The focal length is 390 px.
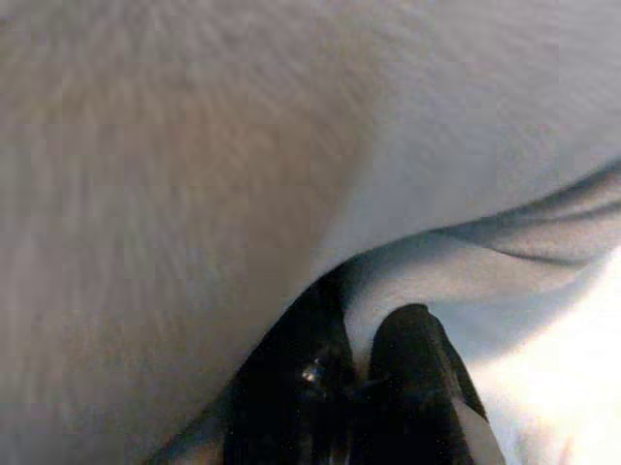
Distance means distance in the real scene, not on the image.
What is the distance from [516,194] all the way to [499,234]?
0.49 inches

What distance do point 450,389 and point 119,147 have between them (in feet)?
0.20

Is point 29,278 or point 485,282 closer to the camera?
point 29,278

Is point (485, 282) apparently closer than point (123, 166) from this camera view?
No

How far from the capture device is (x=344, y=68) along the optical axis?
60 mm

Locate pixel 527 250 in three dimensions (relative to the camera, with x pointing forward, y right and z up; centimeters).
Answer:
(8.0, 4.4, -0.4)

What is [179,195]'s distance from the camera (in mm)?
55

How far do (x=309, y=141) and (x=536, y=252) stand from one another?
0.05 meters

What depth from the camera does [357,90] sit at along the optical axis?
0.06m

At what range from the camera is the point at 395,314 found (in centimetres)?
7.2

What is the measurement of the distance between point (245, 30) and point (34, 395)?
59 millimetres

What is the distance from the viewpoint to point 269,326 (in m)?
0.06

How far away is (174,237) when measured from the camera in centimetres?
5.6

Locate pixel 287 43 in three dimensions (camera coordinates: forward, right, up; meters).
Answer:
(0.056, -0.003, 0.027)

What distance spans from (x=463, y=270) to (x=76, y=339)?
6.7 centimetres

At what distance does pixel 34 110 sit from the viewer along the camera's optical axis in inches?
1.99

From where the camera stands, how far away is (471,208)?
6.8cm

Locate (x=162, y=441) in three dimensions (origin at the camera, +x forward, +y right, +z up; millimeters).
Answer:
(60, -23, -33)

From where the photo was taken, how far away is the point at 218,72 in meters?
0.06

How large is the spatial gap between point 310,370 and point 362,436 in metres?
0.01
